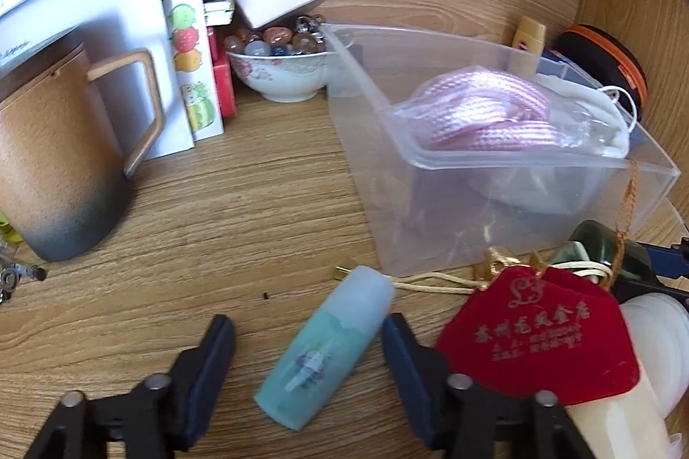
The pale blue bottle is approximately 0.024 m in width.
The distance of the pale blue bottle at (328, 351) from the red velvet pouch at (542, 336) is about 0.076 m.
